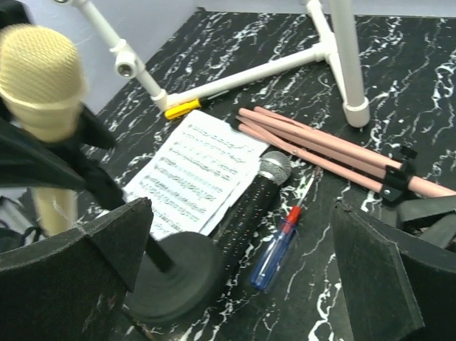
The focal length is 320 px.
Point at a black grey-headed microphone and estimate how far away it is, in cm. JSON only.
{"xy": [249, 212], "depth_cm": 45.1}
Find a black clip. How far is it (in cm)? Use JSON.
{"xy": [398, 175], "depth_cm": 39.2}
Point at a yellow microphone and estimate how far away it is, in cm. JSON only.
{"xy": [36, 77], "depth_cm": 17.9}
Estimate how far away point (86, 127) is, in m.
0.244
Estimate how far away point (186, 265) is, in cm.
34.8
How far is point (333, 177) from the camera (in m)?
0.473
